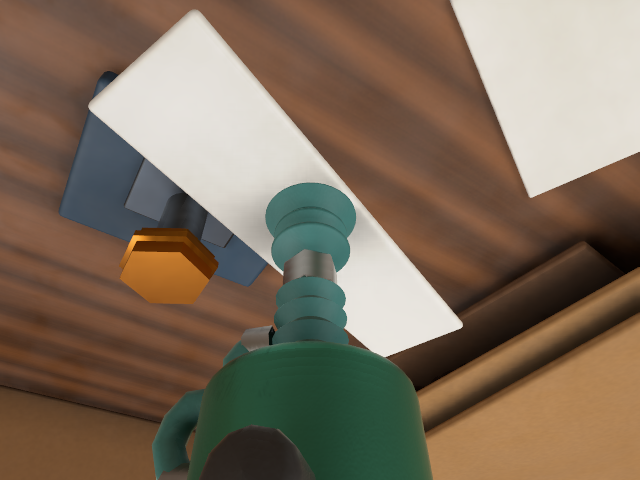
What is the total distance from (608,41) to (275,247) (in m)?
0.225

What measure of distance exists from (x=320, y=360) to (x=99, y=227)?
0.274 metres

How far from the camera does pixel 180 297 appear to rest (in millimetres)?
251

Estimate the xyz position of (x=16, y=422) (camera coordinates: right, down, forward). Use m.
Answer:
(-0.305, 0.184, 0.450)

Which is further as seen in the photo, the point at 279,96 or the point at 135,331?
the point at 135,331

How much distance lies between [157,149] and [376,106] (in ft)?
0.573

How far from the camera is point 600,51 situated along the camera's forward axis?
0.234 m

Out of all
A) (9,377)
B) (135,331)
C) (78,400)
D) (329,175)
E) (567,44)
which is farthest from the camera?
(78,400)

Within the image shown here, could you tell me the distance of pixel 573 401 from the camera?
33.9 cm

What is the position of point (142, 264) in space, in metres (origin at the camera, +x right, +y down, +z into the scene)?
(-0.092, 0.013, 0.232)

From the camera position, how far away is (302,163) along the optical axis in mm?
111

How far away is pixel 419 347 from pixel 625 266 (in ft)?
0.580

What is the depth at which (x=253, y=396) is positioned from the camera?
66 millimetres

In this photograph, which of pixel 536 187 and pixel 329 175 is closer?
pixel 329 175

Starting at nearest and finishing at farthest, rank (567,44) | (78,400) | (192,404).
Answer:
(192,404) < (567,44) < (78,400)

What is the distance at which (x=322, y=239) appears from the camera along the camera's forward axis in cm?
10.8

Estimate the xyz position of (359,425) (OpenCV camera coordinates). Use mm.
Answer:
(6, 26, 63)

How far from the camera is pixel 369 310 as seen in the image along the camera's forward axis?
0.497 feet

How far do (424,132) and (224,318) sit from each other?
234mm

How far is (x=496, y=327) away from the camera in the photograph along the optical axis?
38.0 centimetres

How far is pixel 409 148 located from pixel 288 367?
230mm

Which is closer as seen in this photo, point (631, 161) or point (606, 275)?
point (631, 161)

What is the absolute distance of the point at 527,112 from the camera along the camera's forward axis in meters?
0.257
